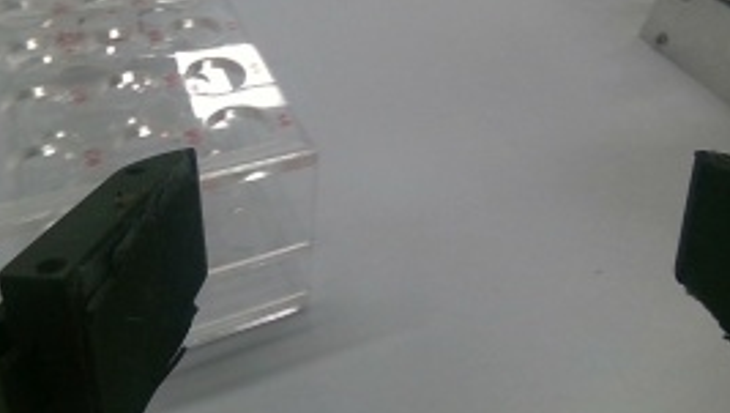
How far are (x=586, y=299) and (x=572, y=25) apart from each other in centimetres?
20.2

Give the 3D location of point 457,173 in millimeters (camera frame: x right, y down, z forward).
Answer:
(40, -14, 255)

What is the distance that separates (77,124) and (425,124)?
0.16 metres

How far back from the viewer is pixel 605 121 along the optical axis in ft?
0.95

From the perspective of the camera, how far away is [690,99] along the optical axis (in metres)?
0.31

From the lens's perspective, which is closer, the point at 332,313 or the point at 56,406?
the point at 56,406

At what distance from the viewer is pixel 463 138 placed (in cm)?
27.1

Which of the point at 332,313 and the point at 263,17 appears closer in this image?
the point at 332,313

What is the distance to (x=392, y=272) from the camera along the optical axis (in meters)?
0.22

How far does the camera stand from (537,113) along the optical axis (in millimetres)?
290

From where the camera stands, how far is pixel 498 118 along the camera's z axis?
283mm

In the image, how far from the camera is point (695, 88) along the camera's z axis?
0.32 metres

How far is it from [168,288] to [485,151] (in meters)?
0.20

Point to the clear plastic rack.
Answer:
(129, 77)

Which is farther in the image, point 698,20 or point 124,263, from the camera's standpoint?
point 698,20

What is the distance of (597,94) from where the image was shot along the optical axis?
30.6 centimetres

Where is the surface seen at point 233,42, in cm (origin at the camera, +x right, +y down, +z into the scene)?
(-4.1, -5.1, 18.3)

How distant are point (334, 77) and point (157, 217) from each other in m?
0.22
